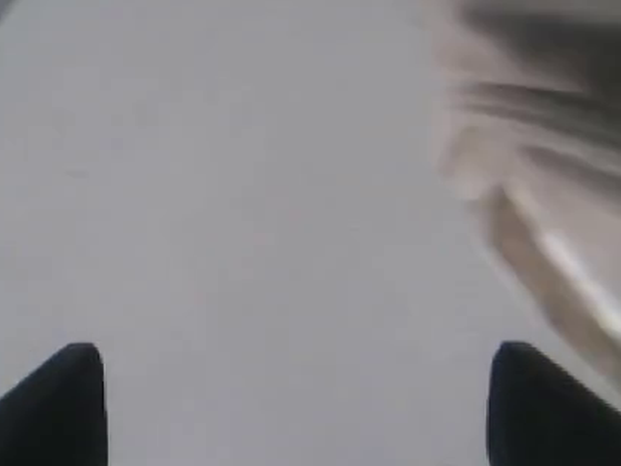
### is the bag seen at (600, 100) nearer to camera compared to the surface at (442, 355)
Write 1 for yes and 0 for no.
1

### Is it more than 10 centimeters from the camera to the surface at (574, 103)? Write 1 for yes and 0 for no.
1

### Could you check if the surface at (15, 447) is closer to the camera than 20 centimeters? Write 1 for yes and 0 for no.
1

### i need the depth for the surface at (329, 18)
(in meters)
It's 0.389 meters away.

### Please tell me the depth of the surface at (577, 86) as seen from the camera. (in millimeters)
About 290 millimeters from the camera.

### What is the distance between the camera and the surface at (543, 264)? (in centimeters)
Somewhere near 33.5 centimeters.

